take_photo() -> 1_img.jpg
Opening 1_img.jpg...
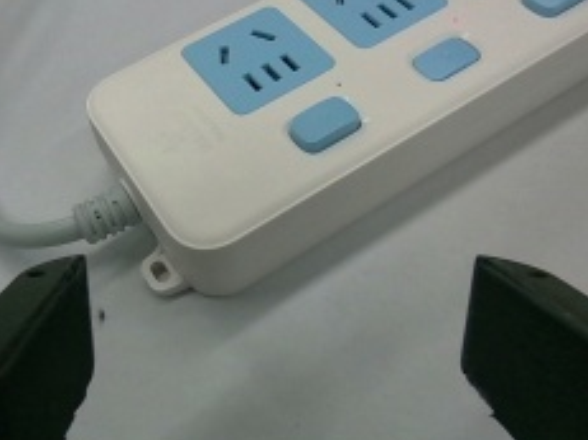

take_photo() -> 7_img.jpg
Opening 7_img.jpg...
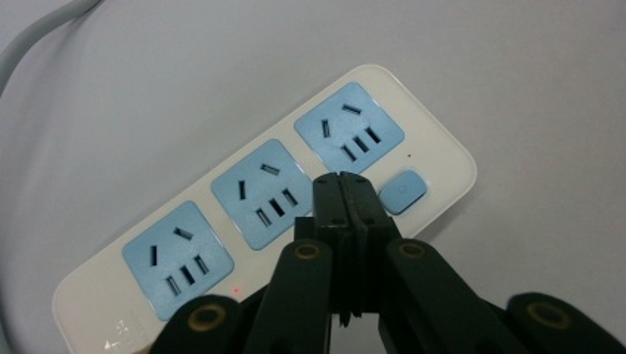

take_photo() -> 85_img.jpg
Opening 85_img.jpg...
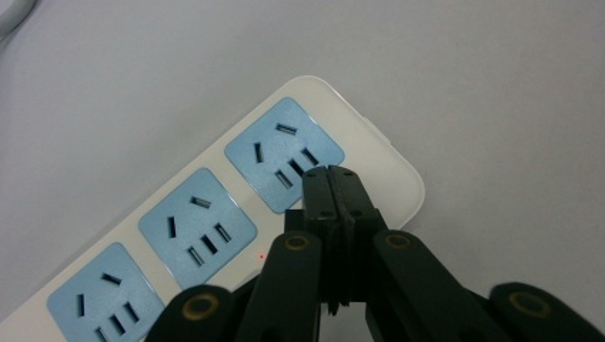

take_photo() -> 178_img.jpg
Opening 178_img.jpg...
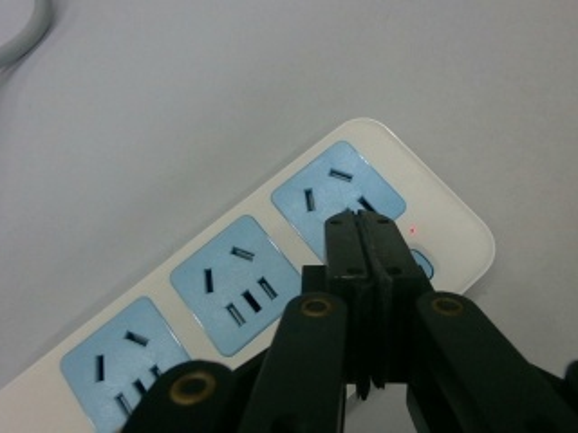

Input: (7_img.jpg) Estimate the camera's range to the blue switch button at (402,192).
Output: About 125 millimetres
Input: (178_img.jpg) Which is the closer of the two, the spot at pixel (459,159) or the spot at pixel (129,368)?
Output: The spot at pixel (129,368)
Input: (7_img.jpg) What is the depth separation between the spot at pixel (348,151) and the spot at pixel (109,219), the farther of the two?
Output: About 28 millimetres
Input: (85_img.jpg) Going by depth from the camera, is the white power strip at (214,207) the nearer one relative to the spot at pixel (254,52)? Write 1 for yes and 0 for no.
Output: 1
